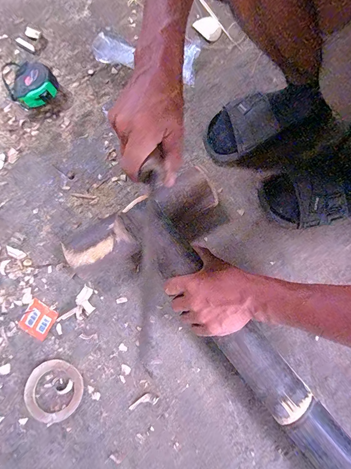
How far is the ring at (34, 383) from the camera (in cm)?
45.9
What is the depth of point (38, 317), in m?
0.492
